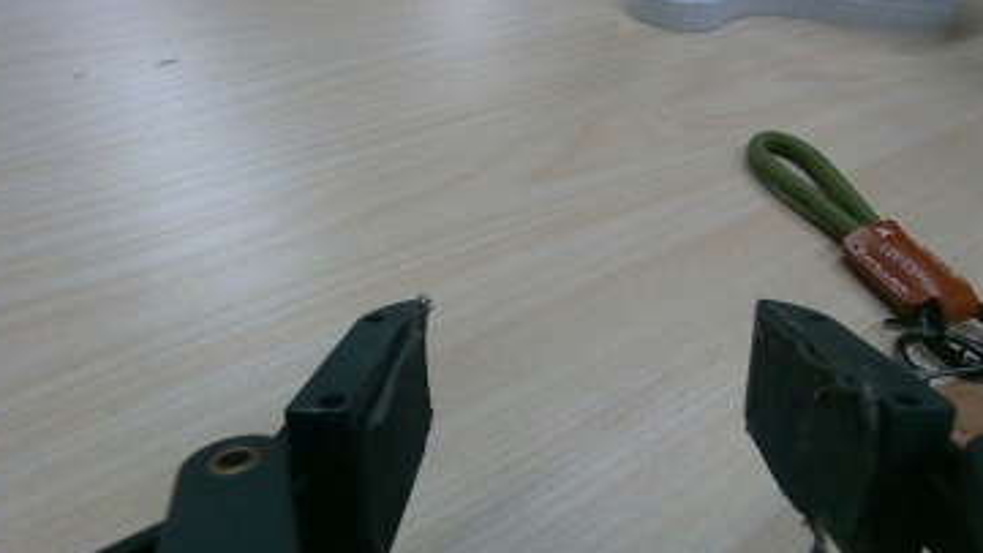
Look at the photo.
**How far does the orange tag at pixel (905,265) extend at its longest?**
About 4.1 cm, I think.

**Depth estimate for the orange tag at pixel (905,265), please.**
Approximately 18.0 cm.

